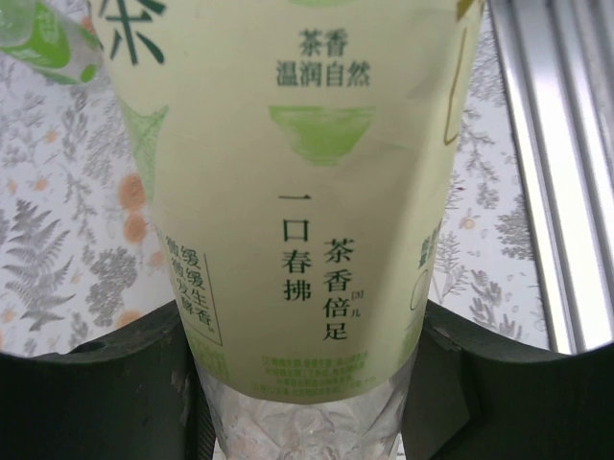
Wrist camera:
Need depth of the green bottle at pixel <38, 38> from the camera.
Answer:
Maybe 344 millimetres.
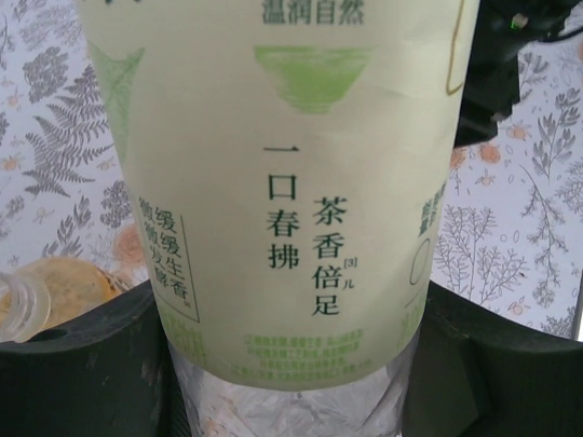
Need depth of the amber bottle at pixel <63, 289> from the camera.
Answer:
Maybe 195 millimetres.
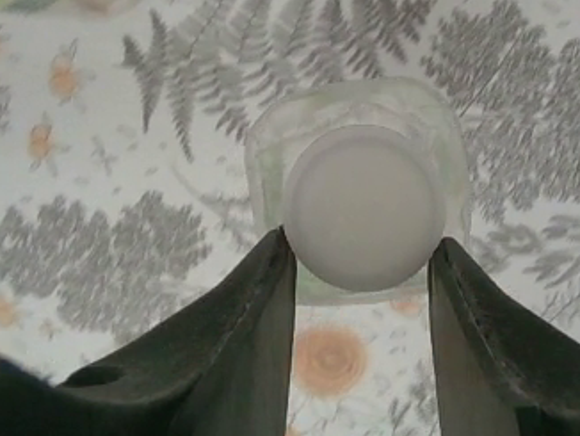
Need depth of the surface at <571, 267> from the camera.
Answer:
Maybe 341 millimetres.
